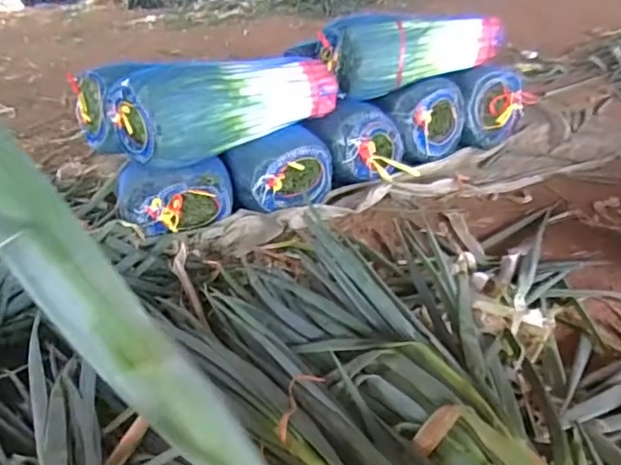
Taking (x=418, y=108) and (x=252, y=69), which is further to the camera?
(x=418, y=108)

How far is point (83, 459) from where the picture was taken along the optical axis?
0.757 metres

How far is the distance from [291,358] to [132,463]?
1.109 ft

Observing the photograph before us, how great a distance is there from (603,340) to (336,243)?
2.123 feet

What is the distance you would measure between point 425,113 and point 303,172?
585 millimetres

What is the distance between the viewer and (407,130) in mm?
2019

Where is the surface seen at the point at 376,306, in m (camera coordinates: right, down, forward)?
(0.127, 0.145, 1.059)

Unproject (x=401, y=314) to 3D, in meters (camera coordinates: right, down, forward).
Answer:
(0.170, 0.155, 1.031)

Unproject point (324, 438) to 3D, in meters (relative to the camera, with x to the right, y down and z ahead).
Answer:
(0.021, 0.323, 0.847)

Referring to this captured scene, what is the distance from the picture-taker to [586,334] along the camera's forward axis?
127.1 cm

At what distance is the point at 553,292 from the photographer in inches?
54.51

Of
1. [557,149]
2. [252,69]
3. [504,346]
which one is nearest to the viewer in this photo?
[504,346]

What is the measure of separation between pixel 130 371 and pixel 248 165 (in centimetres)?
143.5

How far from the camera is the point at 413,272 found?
1.238 meters

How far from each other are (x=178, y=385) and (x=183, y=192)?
1361 millimetres

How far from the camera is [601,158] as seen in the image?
2.173 metres

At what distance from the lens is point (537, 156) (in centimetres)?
216.2

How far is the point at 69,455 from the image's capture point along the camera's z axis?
2.471ft

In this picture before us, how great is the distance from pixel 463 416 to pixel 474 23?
5.570ft

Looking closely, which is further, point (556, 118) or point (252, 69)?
point (556, 118)

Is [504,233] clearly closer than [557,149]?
Yes

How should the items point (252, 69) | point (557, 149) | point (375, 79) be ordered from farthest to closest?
point (557, 149), point (375, 79), point (252, 69)

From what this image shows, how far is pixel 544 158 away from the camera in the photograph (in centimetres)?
215.2
